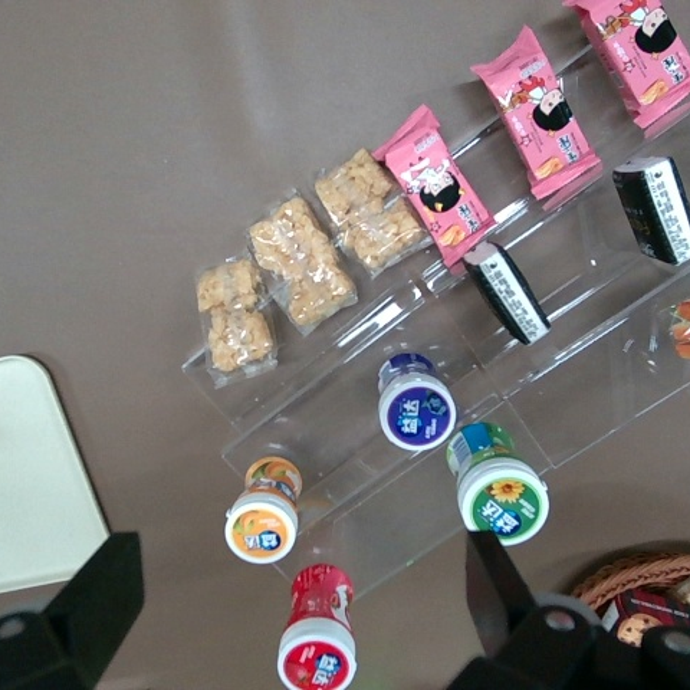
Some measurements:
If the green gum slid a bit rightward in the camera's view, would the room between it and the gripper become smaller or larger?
larger
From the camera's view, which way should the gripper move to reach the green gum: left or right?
right
